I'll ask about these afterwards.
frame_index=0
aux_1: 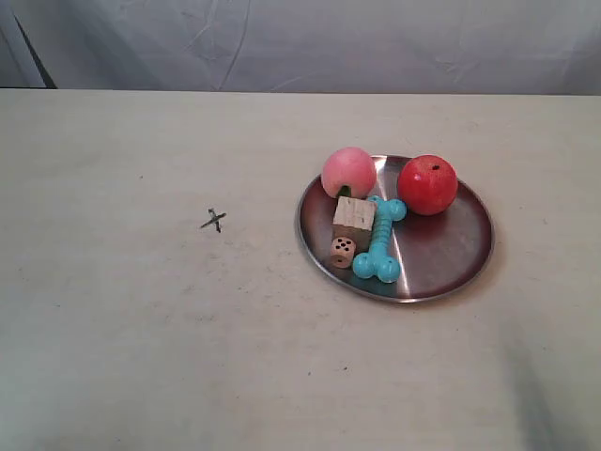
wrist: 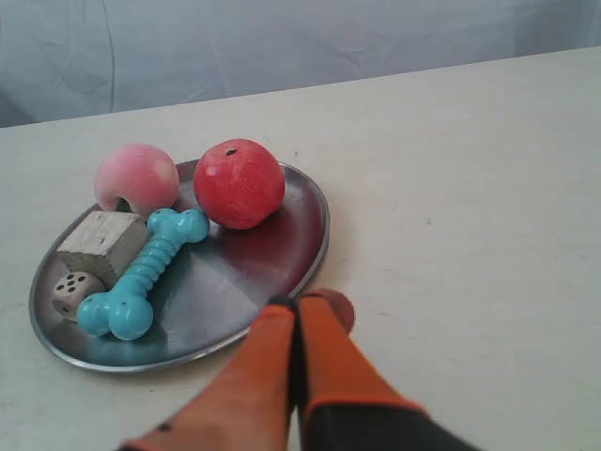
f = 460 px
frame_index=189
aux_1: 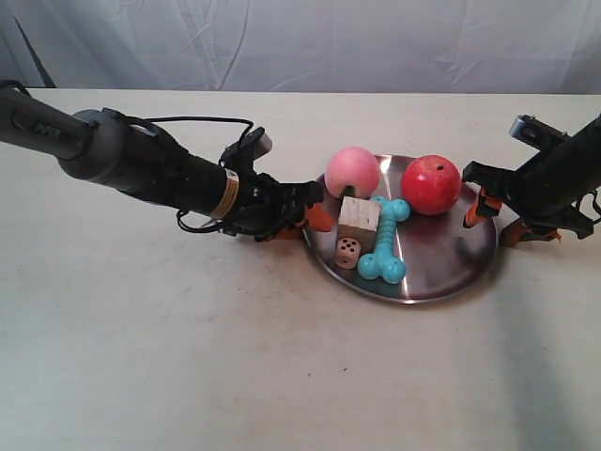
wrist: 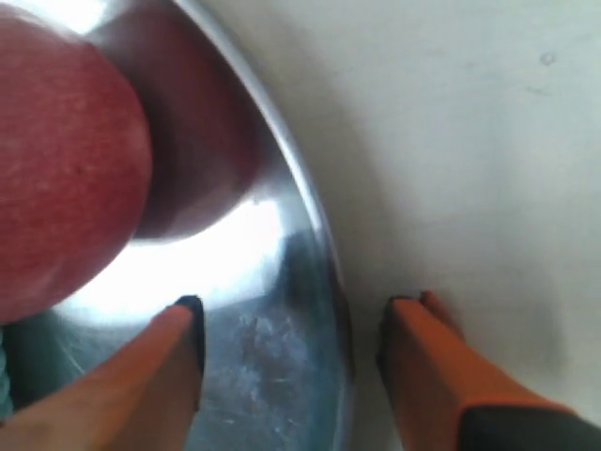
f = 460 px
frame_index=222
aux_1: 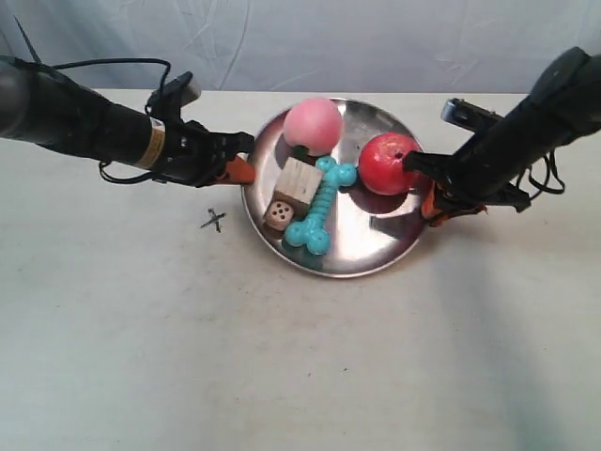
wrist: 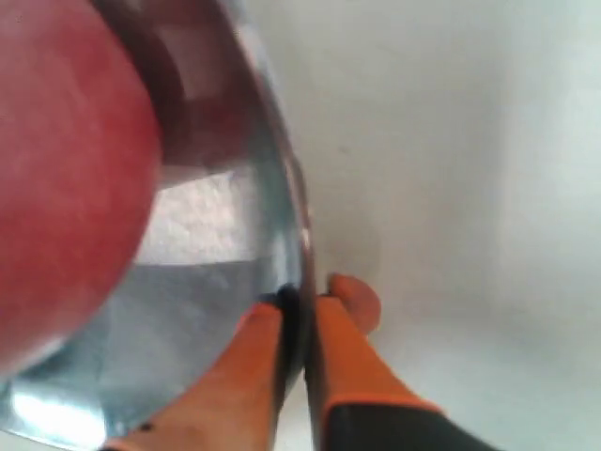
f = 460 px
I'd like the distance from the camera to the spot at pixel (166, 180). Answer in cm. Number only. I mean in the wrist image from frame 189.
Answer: 13.3
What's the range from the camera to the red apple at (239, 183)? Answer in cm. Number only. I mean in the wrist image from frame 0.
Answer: 38.8
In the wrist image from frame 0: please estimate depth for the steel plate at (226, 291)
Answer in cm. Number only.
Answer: 37.2
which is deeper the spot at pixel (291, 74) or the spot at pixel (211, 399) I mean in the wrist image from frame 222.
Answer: spot at pixel (291, 74)
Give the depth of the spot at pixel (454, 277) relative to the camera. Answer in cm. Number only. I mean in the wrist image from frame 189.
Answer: 11.4
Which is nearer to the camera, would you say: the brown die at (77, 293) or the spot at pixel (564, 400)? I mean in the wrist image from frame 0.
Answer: spot at pixel (564, 400)
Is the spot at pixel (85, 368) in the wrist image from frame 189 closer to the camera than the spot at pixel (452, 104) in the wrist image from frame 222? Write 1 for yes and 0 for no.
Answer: 0
